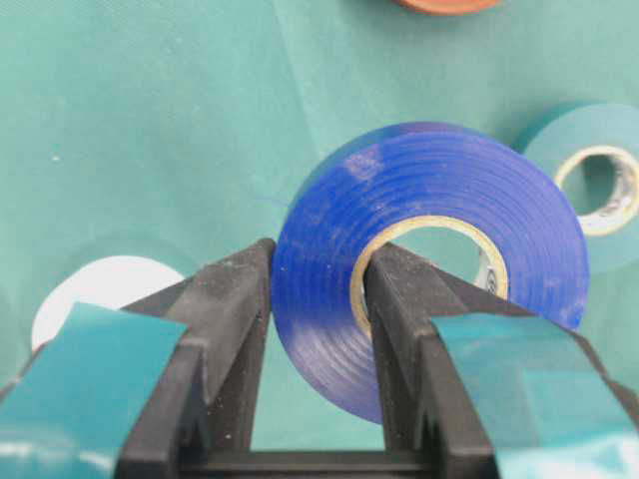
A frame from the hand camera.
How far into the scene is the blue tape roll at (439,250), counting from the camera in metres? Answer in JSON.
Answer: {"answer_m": 0.283}
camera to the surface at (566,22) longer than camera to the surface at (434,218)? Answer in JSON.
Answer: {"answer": true}
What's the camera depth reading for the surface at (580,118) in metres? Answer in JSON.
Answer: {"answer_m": 0.251}
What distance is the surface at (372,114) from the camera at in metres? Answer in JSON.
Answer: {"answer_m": 0.269}
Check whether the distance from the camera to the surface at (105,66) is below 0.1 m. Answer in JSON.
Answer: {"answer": false}
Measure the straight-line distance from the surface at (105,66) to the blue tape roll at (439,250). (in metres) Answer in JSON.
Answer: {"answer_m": 0.164}
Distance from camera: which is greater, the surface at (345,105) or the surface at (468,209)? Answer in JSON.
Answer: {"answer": "surface at (345,105)"}
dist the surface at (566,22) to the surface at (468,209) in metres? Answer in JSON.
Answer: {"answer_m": 0.170}
